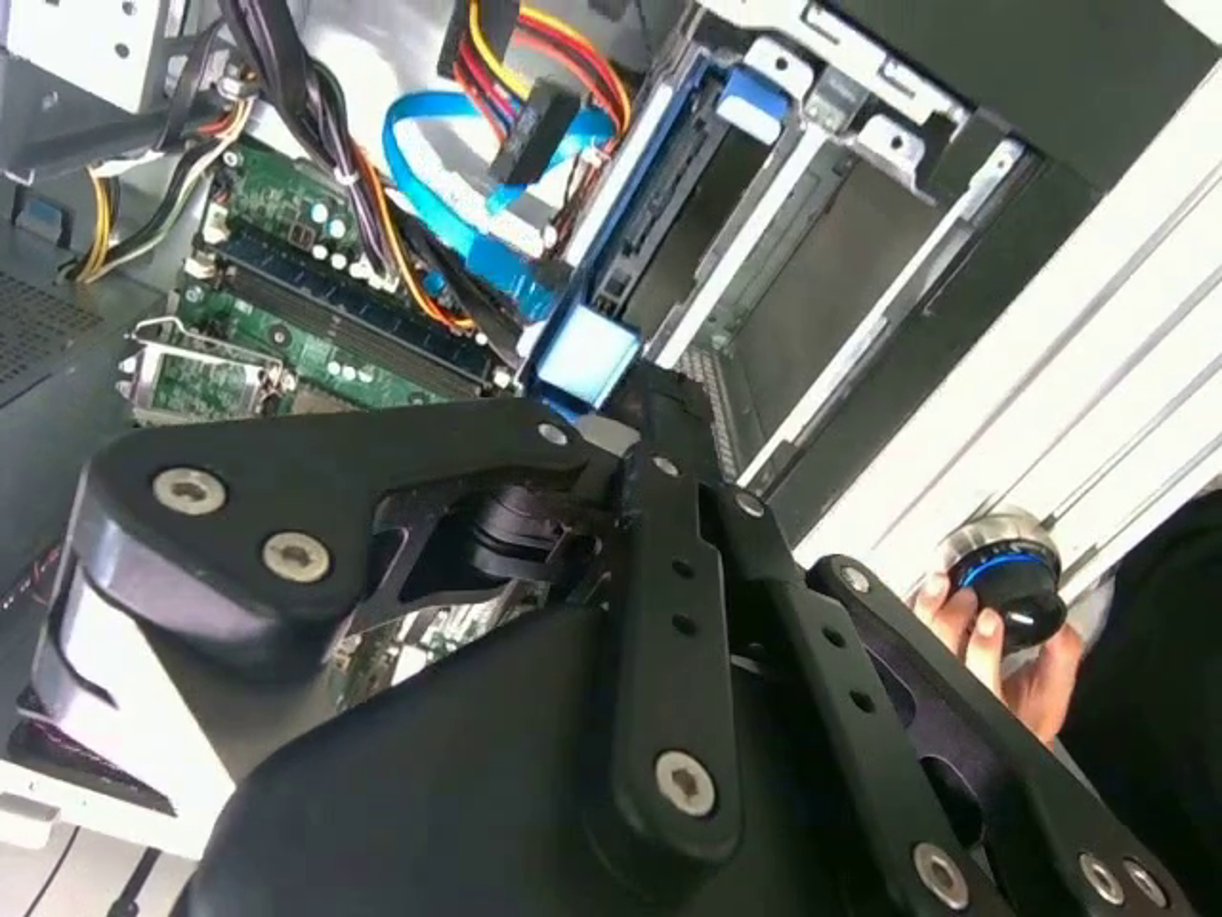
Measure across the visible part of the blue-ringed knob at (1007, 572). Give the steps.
True size ~ 7.7 cm
Opposite edges: (980, 518), (1043, 645)
Size in pixels = sqrt((1043 - 980)**2 + (645 - 518)**2) = 142 px
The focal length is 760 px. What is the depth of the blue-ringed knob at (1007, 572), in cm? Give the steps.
Depth = focal length * true size / size in pixels = 760 * 7.7 / 142 = 41.2 cm
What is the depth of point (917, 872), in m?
0.07
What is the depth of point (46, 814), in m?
0.35
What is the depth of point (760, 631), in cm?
10.3
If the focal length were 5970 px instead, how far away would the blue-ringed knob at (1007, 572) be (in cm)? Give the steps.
Depth = focal length * true size / size in pixels = 5970 * 7.7 / 142 = 323.7 cm
